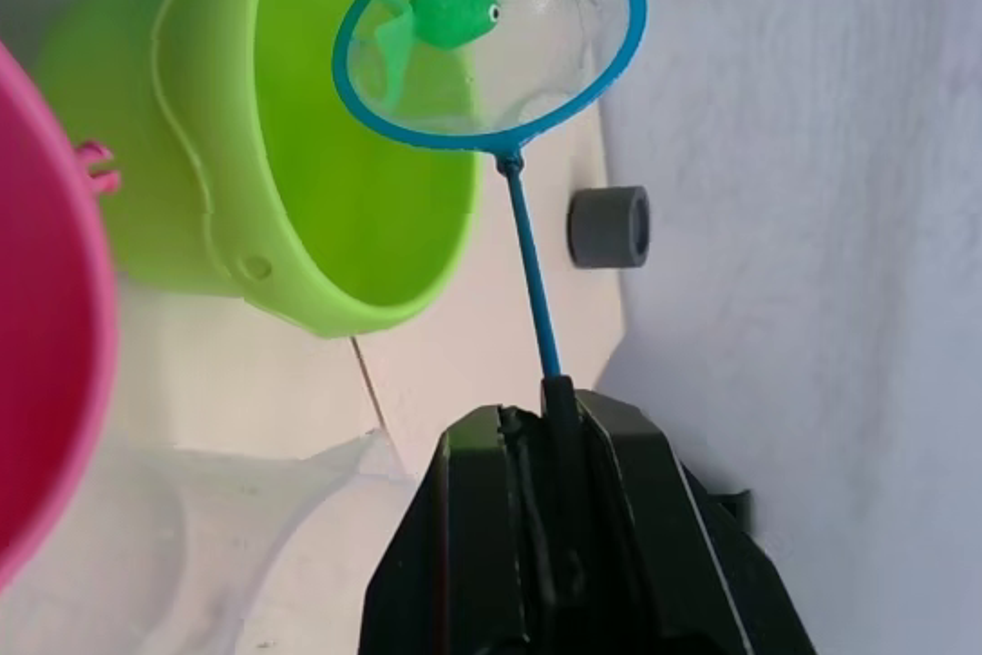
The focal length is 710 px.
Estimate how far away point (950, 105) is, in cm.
53.0
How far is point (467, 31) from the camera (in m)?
0.167
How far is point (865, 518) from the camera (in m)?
0.781
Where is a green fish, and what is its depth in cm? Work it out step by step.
Pixel: (449, 9)
Edges: (378, 48), (495, 25)
Size in pixels = √((495 - 378)² + (48 - 25)²) = 119 px
Real size ≈ 2.8 cm
Distance = focal length × real size / size in pixels = 710 × 2.8 / 119 = 16.7 cm
